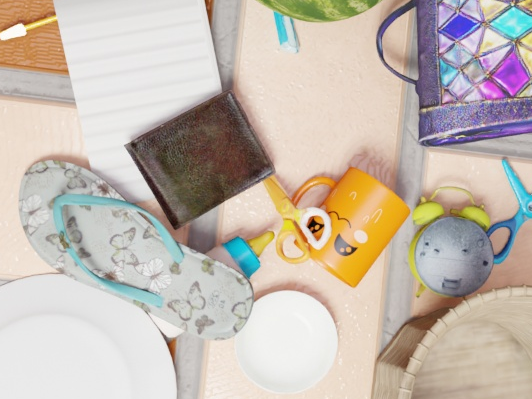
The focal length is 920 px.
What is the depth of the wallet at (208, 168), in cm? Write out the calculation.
Endpoints: (149, 188), (252, 128)
Real size ≈ 11.9 cm
Size in pixels = √((252 - 149)² + (188 - 128)²) = 119 px
Distance = focal length × real size / size in pixels = 920 × 11.9 / 119 = 92.0 cm
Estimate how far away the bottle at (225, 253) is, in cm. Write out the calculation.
Endpoints: (155, 324), (271, 230)
Real size ≈ 14.8 cm
Size in pixels = √((271 - 155)² + (324 - 230)²) = 149 px
Distance = focal length × real size / size in pixels = 920 × 14.8 / 149 = 91.4 cm
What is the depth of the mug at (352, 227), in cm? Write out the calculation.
Endpoints: (300, 187), (383, 251)
Real size ≈ 10.6 cm
Size in pixels = √((383 - 300)² + (251 - 187)²) = 105 px
Distance = focal length × real size / size in pixels = 920 × 10.6 / 105 = 92.9 cm
